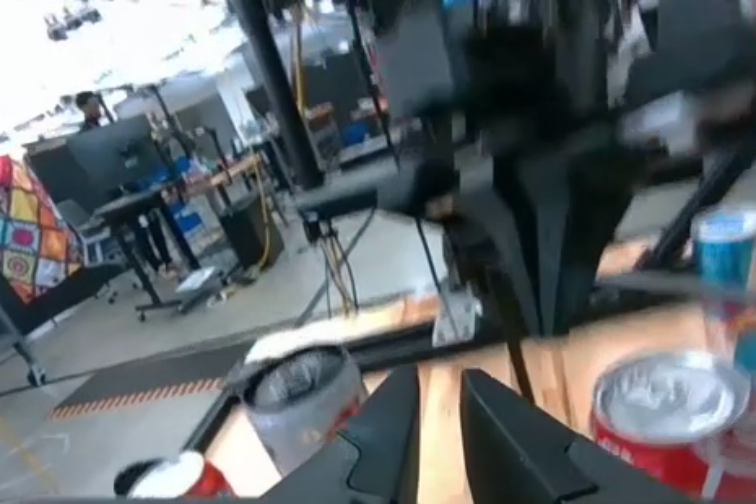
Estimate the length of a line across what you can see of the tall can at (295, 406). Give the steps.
Actual span ≈ 5.4 cm
Edge pixels: (258, 435), (354, 363)
Span in the image = √((354 - 258)² + (435 - 363)²) = 120 px
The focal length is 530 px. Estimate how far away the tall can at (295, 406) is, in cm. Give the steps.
Distance = focal length · actual span / span in the image = 530 · 5.4 / 120 = 23.9 cm
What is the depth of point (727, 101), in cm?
17.7
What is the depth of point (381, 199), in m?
0.29
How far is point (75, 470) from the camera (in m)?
2.50
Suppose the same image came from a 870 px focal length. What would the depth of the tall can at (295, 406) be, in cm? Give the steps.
Distance = focal length · actual span / span in the image = 870 · 5.4 / 120 = 39.1 cm
